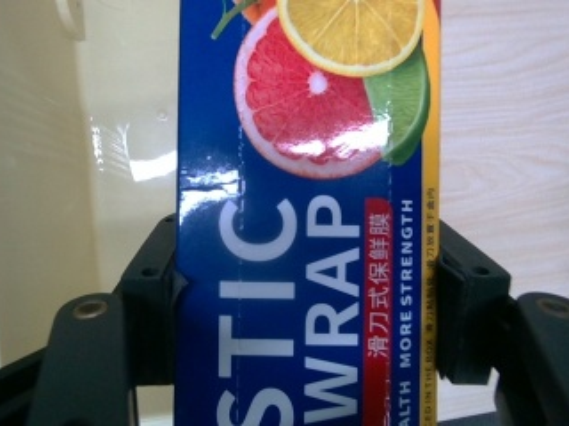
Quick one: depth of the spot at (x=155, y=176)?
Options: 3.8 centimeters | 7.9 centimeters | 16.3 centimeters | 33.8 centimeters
33.8 centimeters
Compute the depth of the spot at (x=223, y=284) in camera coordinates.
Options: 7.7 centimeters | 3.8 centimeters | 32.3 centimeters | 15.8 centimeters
7.7 centimeters
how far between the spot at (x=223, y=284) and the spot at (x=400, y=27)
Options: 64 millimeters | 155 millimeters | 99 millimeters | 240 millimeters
64 millimeters
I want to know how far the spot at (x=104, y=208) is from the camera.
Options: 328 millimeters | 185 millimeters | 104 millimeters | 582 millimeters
328 millimeters
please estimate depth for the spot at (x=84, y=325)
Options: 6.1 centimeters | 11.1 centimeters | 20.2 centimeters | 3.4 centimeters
6.1 centimeters
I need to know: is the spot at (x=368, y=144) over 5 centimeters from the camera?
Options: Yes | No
Yes
